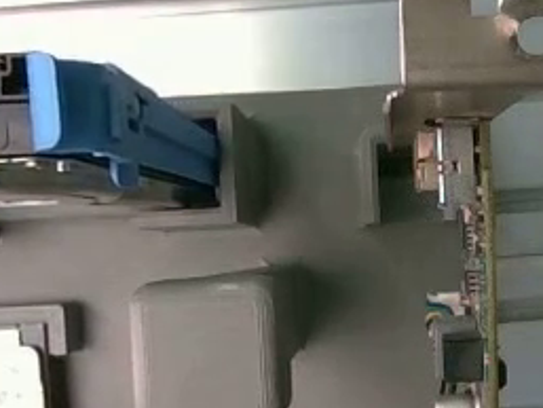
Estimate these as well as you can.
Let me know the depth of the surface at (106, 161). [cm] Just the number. 17.4
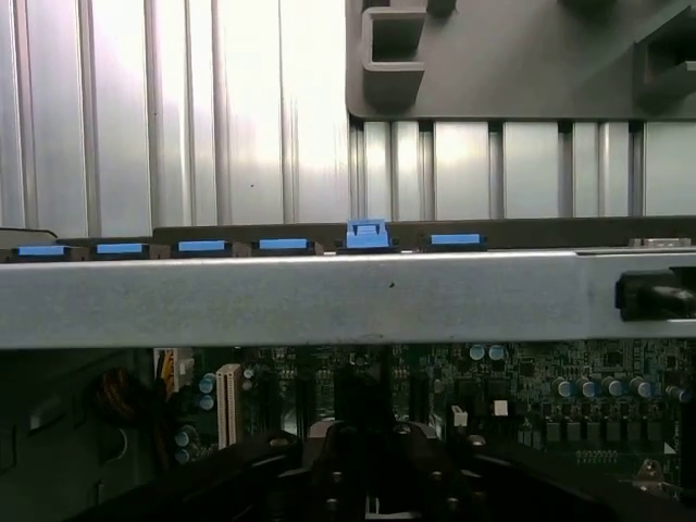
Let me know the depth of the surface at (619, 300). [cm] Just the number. 7.9
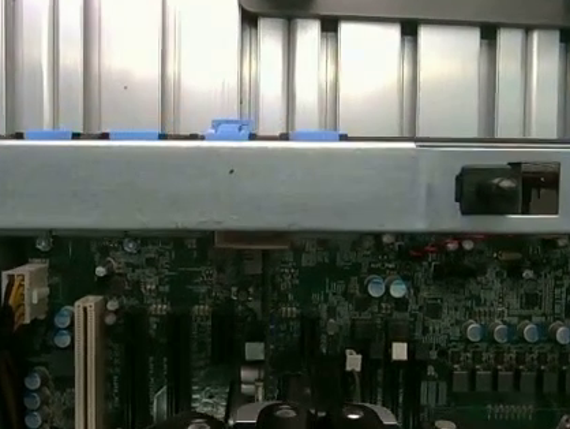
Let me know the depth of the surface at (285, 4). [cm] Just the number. 26.0
